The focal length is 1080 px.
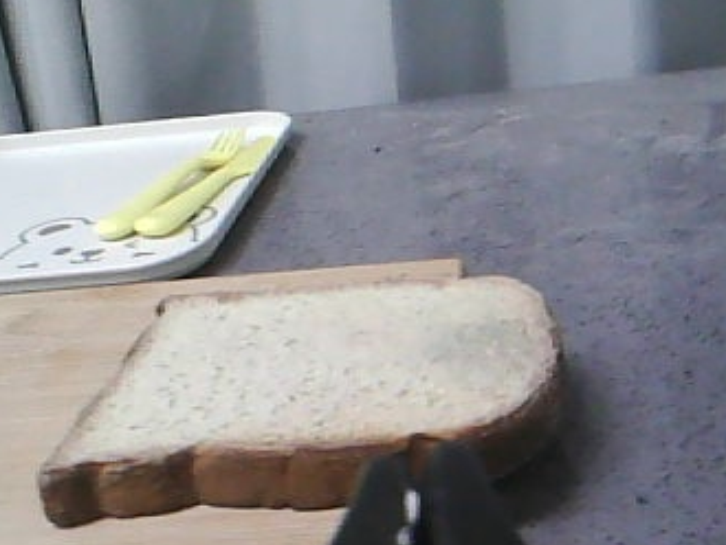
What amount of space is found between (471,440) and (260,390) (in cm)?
6.9

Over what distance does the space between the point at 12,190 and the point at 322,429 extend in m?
0.432

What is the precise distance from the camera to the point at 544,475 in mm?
311

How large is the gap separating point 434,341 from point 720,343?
10.9 cm

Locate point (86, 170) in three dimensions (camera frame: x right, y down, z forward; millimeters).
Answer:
(-171, -64, 680)

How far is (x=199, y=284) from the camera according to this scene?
443 millimetres

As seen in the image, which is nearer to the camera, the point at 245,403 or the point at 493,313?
the point at 245,403

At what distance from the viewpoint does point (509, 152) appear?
23.88 inches

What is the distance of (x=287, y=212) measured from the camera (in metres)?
0.565

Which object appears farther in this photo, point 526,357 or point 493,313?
point 493,313

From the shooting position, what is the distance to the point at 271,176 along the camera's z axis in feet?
2.054

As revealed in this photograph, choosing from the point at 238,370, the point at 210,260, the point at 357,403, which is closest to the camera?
the point at 357,403

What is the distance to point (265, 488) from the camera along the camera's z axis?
0.287 metres

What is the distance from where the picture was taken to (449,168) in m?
0.596

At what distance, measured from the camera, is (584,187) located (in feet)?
1.751

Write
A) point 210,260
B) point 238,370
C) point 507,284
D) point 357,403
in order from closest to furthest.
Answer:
point 357,403 < point 238,370 < point 507,284 < point 210,260

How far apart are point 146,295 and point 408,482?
0.347 metres

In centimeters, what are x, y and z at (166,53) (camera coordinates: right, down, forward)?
(-14.2, -15.9, 78.7)

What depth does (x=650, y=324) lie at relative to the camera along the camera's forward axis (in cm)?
38.7

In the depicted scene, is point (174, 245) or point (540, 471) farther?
point (174, 245)

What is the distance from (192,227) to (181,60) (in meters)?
0.283

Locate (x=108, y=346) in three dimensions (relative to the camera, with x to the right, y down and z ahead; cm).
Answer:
(-9.2, 2.7, 40.1)

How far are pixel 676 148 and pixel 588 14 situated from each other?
0.215 metres
